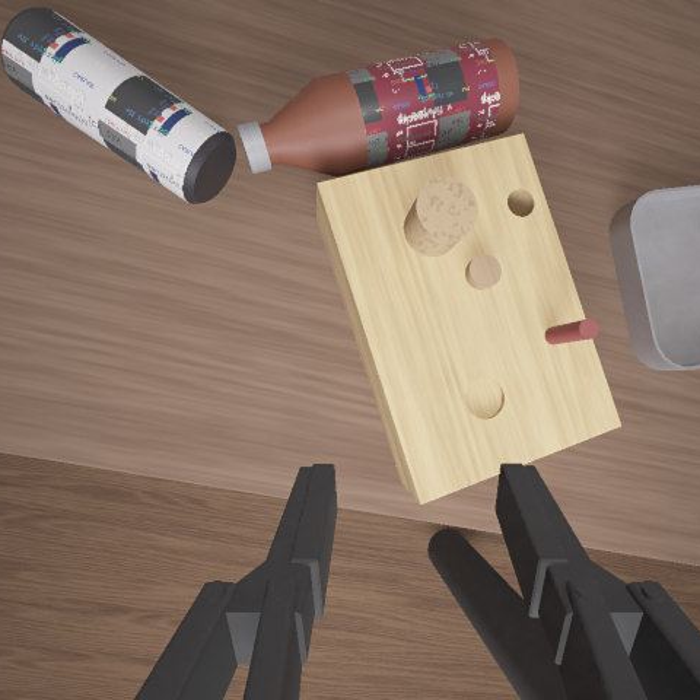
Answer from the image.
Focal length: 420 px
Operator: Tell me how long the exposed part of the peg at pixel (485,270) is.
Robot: Around 0.9 cm.
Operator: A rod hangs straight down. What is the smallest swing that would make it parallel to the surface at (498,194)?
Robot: Around 90°.
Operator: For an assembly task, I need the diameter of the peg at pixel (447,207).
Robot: Around 3.6 cm.
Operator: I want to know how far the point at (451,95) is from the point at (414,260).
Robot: Around 11.4 cm.
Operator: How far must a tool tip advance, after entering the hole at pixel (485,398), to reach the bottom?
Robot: Around 0.4 cm.
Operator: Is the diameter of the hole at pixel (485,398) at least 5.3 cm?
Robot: No.
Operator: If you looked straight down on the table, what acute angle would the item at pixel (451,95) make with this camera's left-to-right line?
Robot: Around 19°.
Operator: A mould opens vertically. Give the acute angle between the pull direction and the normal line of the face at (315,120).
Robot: Around 29°.
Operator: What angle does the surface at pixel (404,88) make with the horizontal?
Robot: Around 5°.
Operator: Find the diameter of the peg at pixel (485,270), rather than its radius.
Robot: Around 2.1 cm.
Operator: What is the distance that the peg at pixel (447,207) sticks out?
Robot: Around 3.4 cm.
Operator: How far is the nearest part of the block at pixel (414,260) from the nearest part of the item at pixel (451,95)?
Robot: Around 1.5 cm.
